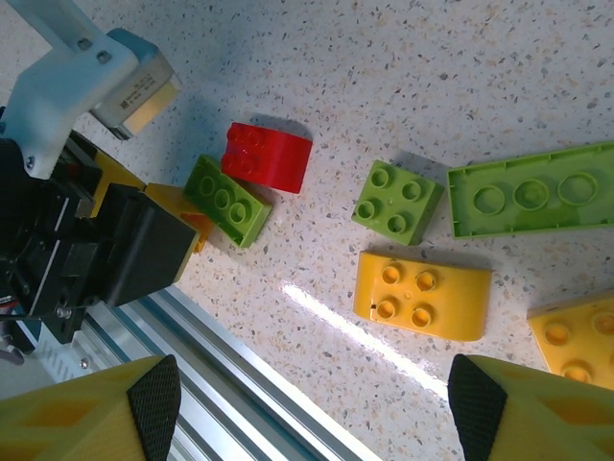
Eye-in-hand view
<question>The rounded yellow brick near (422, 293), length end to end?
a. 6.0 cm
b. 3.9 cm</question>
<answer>a. 6.0 cm</answer>
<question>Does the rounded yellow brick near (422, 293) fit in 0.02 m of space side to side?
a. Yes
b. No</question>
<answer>b. No</answer>
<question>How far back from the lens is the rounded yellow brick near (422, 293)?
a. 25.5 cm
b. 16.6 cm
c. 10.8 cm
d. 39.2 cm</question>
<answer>b. 16.6 cm</answer>
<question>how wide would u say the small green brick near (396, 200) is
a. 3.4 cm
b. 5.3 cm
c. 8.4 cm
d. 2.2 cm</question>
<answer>a. 3.4 cm</answer>
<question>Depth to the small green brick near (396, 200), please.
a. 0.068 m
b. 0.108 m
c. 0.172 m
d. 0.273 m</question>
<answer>c. 0.172 m</answer>
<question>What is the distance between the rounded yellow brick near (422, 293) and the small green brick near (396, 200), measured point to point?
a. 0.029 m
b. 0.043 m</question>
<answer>b. 0.043 m</answer>
